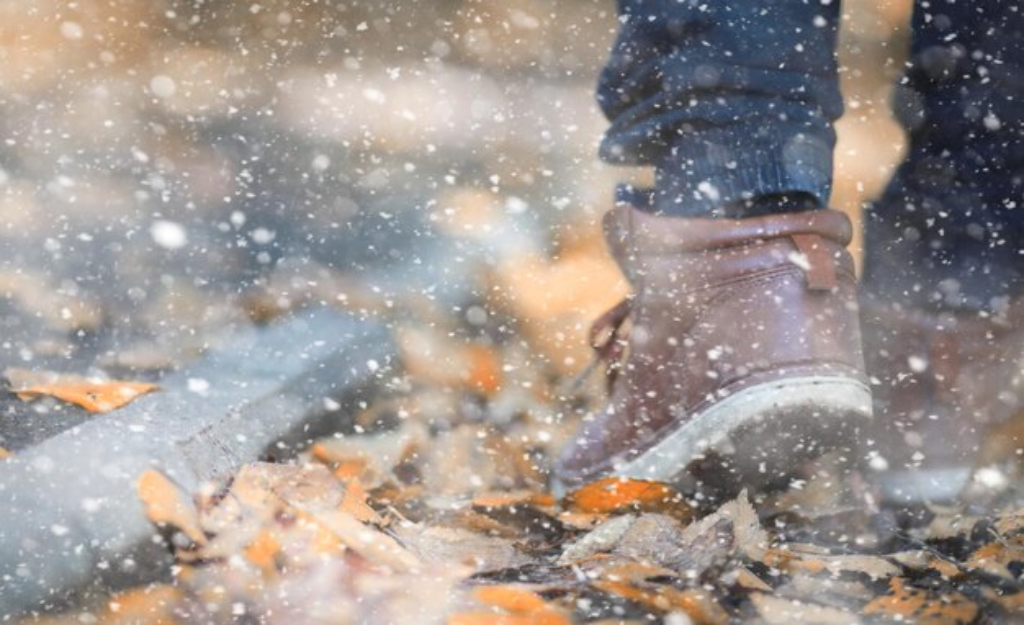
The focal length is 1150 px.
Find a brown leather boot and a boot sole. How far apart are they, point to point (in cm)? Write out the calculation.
Brown leather boot: pixel (727, 350), depth ≈ 61.7 cm
Boot sole: pixel (756, 436), depth ≈ 59.6 cm
Gap across the image ≈ 4.5 cm
Depth gap = 61.7 − 59.6 = 2.1 cm
Straight-line distance = √(gap across the image² + depth gap²) = √(4.5² + 2.1²) = 5.0 cm
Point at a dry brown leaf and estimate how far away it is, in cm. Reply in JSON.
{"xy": [76, 388], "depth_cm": 69.8}
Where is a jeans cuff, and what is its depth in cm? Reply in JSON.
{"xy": [741, 169], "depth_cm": 62.8}
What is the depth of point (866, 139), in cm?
87.2
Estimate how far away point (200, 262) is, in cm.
87.0
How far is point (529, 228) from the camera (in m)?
0.89
